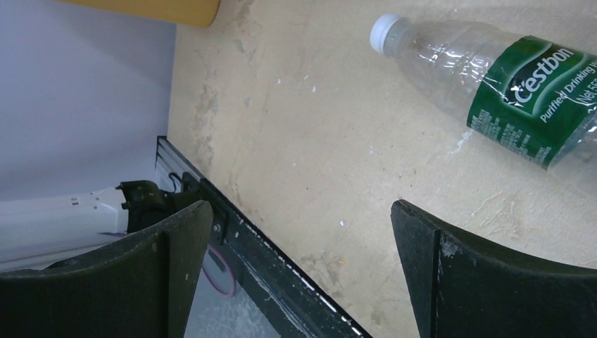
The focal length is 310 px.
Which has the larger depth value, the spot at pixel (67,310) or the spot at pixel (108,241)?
The spot at pixel (108,241), it's more distant.
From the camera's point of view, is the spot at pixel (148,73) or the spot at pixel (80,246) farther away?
I think the spot at pixel (148,73).
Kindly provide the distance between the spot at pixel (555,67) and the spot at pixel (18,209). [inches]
23.6 inches or so.
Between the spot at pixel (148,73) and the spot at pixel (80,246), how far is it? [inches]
Roughly 16.7 inches.
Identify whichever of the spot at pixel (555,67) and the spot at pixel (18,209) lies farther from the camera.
The spot at pixel (18,209) lies farther out.
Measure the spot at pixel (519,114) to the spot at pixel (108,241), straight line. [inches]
About 22.2 inches.
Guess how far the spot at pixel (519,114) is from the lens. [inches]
It's roughly 6.7 inches from the lens.
